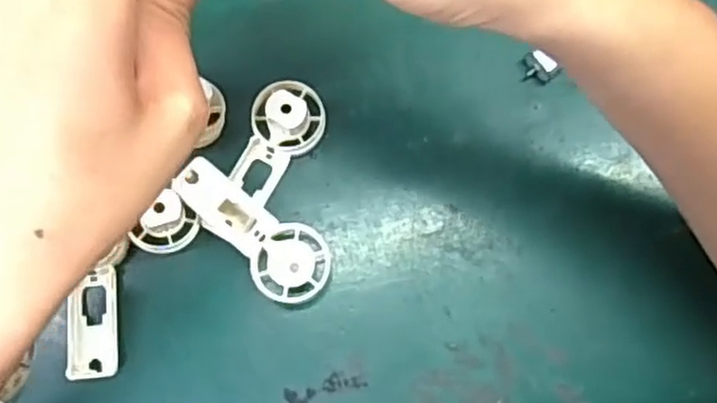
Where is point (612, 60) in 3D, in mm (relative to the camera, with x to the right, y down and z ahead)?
(87, -48, 244)

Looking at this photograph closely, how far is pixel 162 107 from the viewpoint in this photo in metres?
0.219

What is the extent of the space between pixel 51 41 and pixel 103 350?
223 millimetres

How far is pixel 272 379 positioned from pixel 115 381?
0.268 ft

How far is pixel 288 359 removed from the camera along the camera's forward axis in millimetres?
378

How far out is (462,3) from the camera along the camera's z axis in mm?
227

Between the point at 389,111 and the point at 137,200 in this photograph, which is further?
the point at 389,111

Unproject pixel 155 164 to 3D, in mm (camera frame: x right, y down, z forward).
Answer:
(-63, -11, 221)

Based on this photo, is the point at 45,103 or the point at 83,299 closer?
the point at 45,103

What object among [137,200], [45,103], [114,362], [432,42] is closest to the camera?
[45,103]

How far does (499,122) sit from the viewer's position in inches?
15.79

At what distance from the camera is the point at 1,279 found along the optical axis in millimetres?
203

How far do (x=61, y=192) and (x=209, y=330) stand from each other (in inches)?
7.55

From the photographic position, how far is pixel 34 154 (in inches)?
7.69

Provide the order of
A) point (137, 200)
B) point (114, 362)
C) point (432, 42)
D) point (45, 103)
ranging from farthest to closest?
point (432, 42)
point (114, 362)
point (137, 200)
point (45, 103)

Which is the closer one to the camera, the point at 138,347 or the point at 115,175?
the point at 115,175

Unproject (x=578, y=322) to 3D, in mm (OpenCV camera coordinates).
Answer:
(118, 65, 382)

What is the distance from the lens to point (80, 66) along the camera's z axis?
19.3 centimetres

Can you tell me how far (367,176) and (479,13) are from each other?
177mm

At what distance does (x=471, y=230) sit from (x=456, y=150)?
4.6 centimetres

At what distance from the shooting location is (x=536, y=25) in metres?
0.232

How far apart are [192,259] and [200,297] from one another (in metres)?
0.021

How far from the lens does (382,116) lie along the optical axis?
0.403 meters
